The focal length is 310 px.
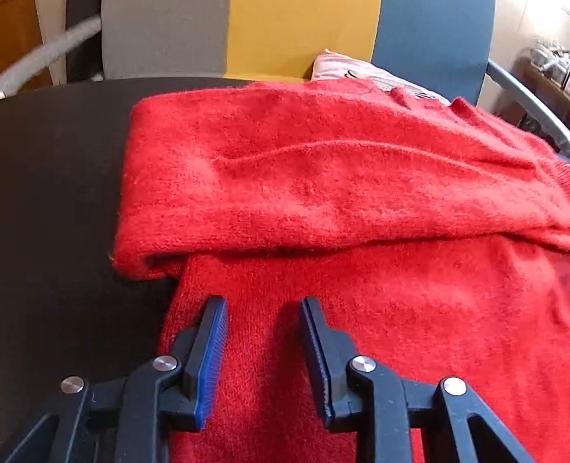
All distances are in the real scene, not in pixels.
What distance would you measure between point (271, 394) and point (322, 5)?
83.0cm

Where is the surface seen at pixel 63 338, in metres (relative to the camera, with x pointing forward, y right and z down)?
(0.118, -0.110, 0.056)

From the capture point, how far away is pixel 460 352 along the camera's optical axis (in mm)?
116

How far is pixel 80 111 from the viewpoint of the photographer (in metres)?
0.25

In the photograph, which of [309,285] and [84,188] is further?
[84,188]

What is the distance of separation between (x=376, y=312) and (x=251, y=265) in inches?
2.24

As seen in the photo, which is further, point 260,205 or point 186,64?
point 186,64

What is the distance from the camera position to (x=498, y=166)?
19.6cm

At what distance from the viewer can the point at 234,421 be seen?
93mm

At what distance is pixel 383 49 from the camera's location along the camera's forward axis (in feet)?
2.26

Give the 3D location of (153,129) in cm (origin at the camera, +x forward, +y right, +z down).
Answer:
(15.8, -7.5, -5.9)

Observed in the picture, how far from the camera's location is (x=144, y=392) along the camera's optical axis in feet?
0.21

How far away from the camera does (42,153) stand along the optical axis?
0.20 meters

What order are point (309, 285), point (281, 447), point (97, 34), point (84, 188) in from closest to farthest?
point (281, 447)
point (309, 285)
point (84, 188)
point (97, 34)

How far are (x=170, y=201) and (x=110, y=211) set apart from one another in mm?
76

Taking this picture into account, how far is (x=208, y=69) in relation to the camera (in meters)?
0.74

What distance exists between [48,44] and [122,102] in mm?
529

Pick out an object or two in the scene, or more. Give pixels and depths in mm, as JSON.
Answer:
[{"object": "red fuzzy sweater", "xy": [369, 199], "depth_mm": 141}]
